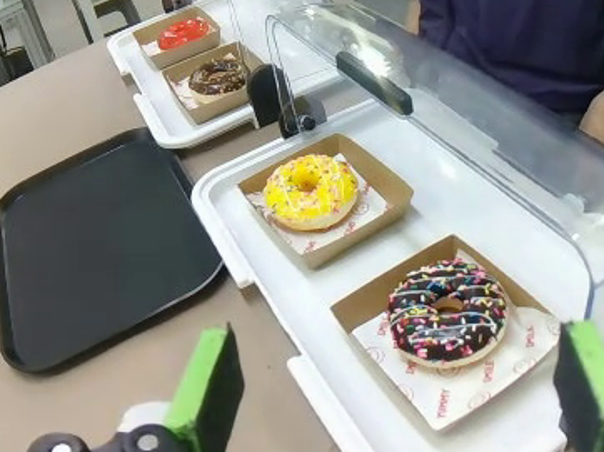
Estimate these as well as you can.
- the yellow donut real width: 9.4 cm
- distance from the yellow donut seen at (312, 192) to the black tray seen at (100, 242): 25.8 cm
